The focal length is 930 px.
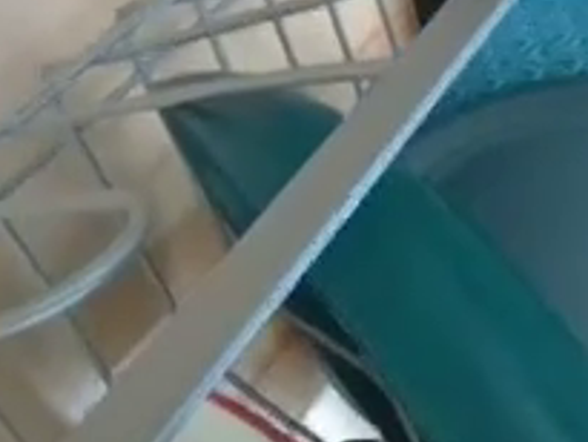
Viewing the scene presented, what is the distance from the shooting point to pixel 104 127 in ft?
0.858

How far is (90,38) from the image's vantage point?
256 millimetres

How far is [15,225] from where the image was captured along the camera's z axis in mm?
242

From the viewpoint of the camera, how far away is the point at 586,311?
0.270 m

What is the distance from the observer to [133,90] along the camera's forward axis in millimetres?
269

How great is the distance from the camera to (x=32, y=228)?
0.809ft

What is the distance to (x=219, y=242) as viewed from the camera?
0.299 meters

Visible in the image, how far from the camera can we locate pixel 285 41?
11.80 inches
